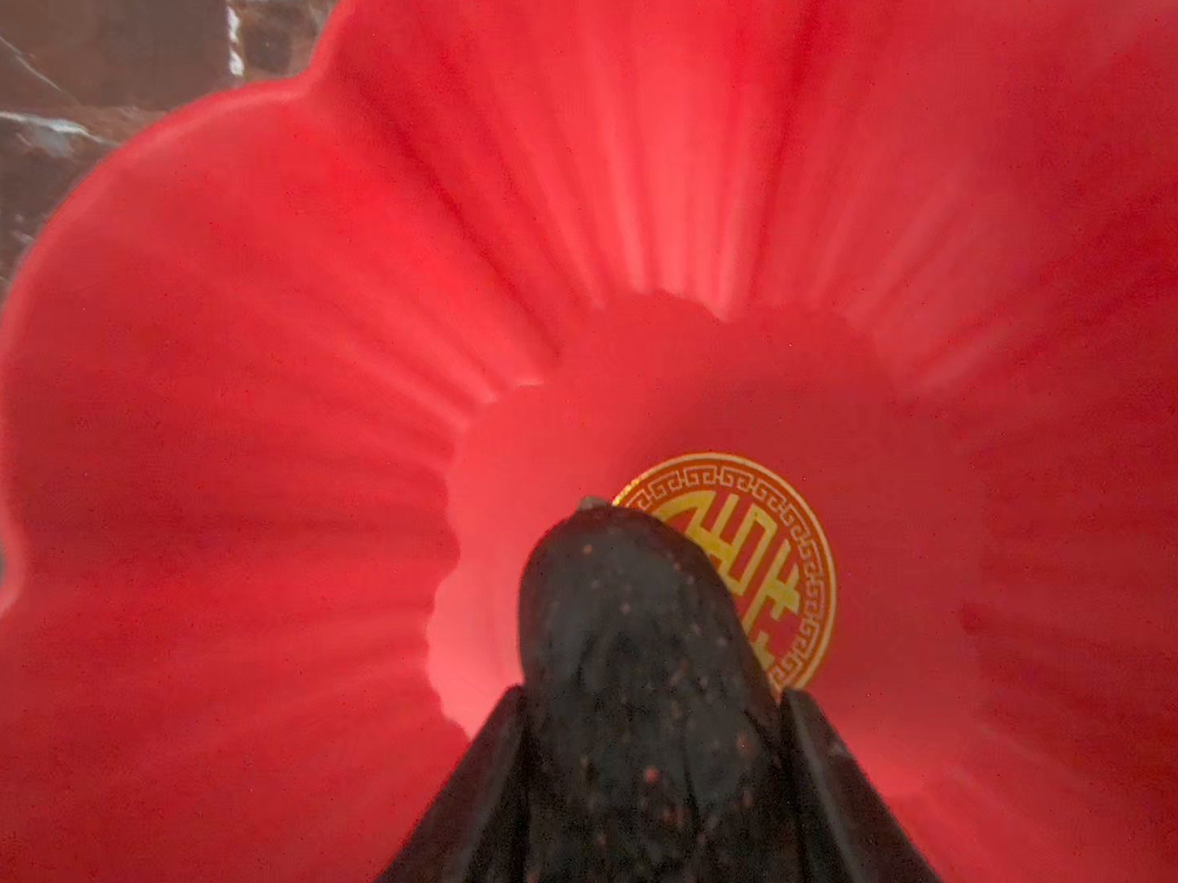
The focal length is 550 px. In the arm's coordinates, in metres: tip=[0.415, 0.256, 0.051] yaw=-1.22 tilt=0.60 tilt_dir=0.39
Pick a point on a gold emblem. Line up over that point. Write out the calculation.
Gold emblem: at (776, 560)
Spot straight below the gripper: (644, 712)
Gap right in the picture ≈ 0.031 m
Gap up in the picture ≈ 0.018 m
Picture right, in the arm's axes = (cos(yaw), sin(yaw)) = (cos(-1.22), sin(-1.22)) = (0.344, -0.939)
Picture up, in the arm's axes = (-sin(yaw), cos(yaw)) = (0.939, 0.344)
Move = gap right * picture right + gap up * picture up = 0.031 * (0.344, -0.939) + 0.018 * (0.939, 0.344) = (0.028, -0.023) m
New position = tip + move = (0.415, 0.256) + (0.028, -0.023) = (0.443, 0.233) m
Length of the move = sqrt(0.028^2 + (-0.023)^2) = 0.036 m
Lined up before the move (within 0.02 m)? 0.036 >= 0.02, so no
